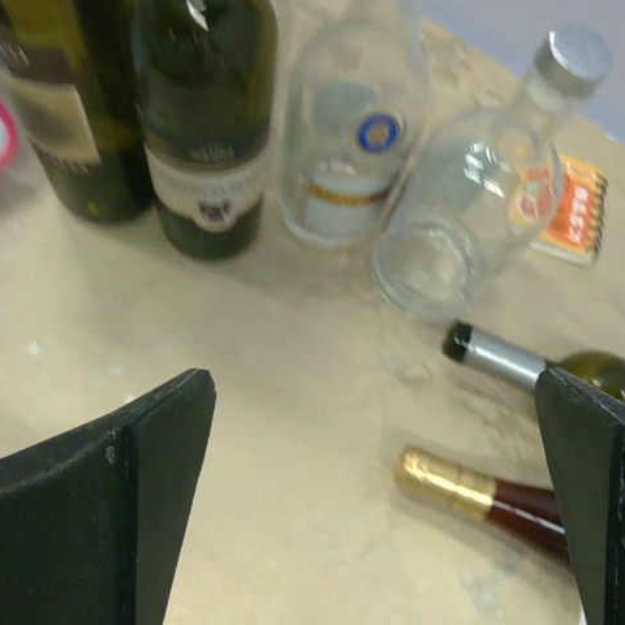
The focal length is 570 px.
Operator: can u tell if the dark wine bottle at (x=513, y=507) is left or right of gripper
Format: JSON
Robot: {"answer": "right"}
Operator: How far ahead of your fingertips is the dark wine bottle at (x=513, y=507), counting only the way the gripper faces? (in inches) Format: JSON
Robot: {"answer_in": 2.0}
